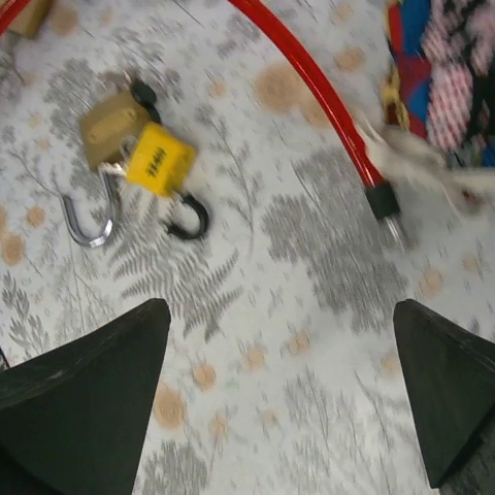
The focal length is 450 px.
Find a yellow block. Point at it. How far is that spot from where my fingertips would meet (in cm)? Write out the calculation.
Where the fingertips would meet: pixel (281, 307), depth: about 14.9 cm
Yellow block: pixel (162, 157), depth: about 33.0 cm
Forward = object depth - fingertip depth = 33.0 - 14.9 = 18.1 cm
Right of the fingertips: about -8.9 cm
Down from the fingertips: about -8.9 cm
Total distance = sqrt(forward^2 + right^2 + down^2) = sqrt(18.1^2 + (-8.9)^2 + (-8.9)^2) = 22.0 cm
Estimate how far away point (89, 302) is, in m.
0.372
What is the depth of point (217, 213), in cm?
33.9
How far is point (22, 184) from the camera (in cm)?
41.3
